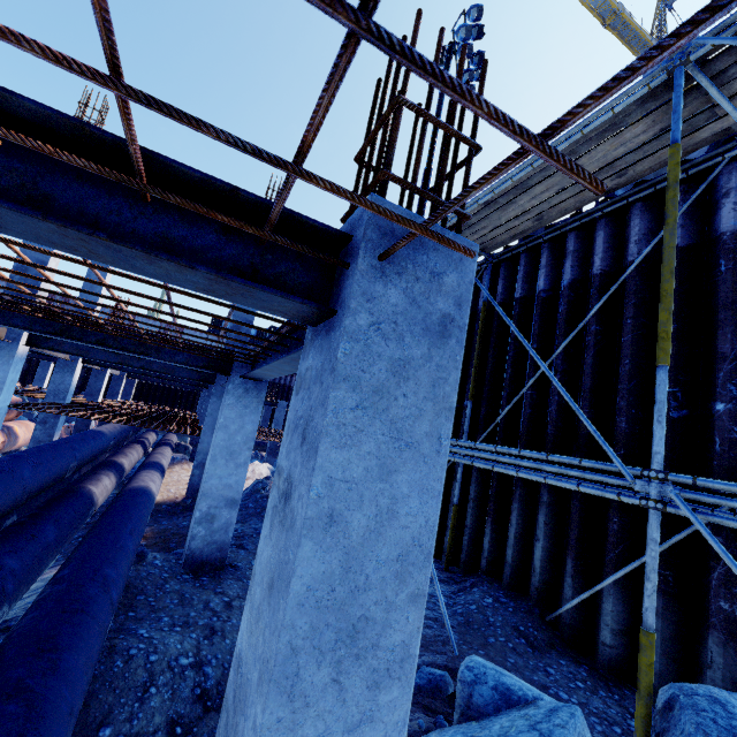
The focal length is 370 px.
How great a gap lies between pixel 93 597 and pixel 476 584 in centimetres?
498

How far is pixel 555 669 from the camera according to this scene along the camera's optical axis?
4059mm

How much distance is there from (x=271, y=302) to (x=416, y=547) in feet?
3.99

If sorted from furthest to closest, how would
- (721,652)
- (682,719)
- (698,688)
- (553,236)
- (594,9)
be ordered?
1. (594,9)
2. (553,236)
3. (721,652)
4. (698,688)
5. (682,719)

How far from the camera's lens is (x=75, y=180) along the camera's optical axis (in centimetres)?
136

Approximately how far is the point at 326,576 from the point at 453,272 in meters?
1.40

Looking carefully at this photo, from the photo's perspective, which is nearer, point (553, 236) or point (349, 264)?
point (349, 264)

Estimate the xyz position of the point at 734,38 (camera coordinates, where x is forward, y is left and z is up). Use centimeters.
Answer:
(302, -300, 271)

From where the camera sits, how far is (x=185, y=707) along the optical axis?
10.6 ft

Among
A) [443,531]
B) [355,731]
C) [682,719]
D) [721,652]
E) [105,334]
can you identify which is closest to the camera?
[355,731]

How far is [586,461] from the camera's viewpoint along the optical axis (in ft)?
10.9

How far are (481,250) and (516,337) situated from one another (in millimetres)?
2049

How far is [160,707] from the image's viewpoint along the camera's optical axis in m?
3.12

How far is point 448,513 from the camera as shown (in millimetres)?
7133

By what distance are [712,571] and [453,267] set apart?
4293 millimetres

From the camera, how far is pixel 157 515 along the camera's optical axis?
30.5 feet

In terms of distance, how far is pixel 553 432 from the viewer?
553cm

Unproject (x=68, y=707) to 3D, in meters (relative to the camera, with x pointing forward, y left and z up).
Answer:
(2.26, 1.84, -2.08)

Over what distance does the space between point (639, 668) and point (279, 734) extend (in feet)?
9.01

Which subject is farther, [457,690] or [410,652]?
[457,690]

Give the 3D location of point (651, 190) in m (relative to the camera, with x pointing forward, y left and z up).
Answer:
(4.96, -3.80, 2.39)

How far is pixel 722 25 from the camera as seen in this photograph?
3.19 meters

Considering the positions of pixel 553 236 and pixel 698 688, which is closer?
pixel 698 688
